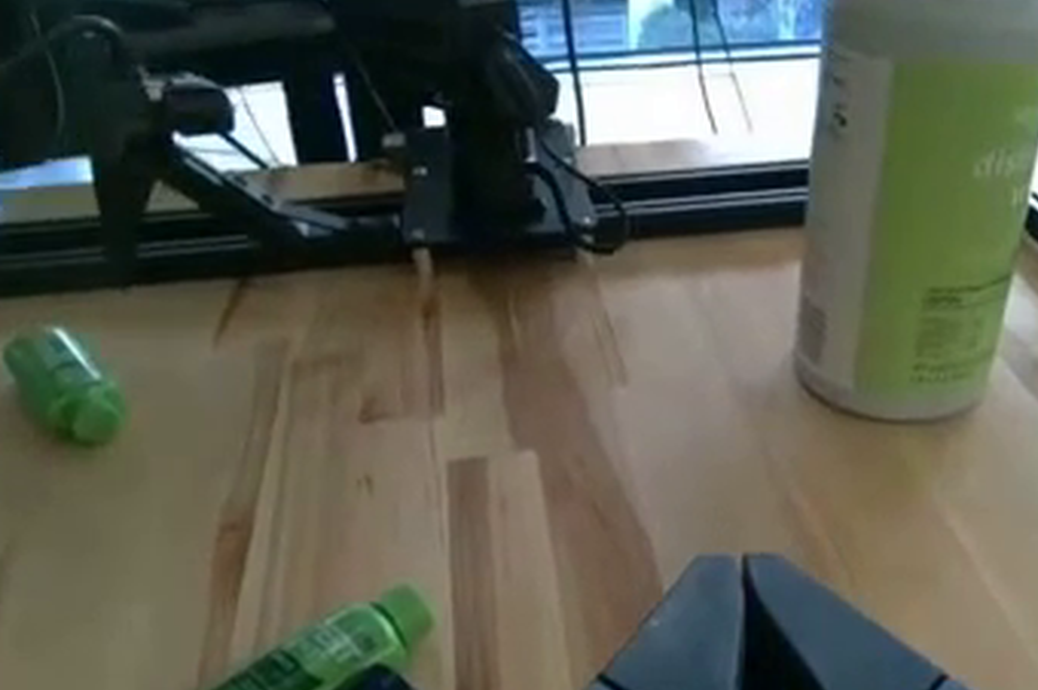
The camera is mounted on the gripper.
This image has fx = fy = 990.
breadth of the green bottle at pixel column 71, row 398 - 38 mm
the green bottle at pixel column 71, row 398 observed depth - 483 mm
